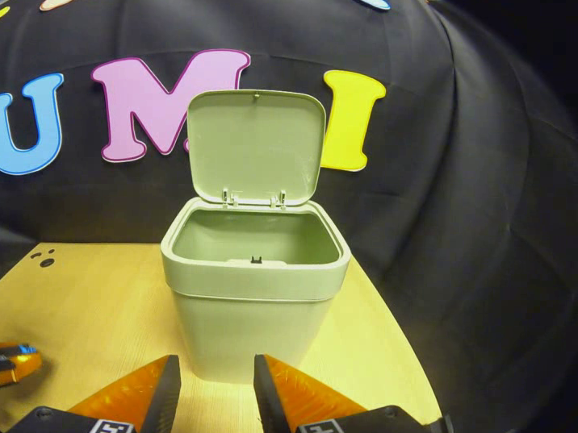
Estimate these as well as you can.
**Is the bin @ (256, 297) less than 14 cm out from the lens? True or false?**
False

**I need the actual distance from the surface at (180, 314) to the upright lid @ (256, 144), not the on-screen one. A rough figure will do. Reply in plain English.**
The distance from the surface at (180, 314) to the upright lid @ (256, 144) is 28 cm.

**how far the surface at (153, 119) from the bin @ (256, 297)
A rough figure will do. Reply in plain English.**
The surface at (153, 119) and the bin @ (256, 297) sit about 49 cm from each other.

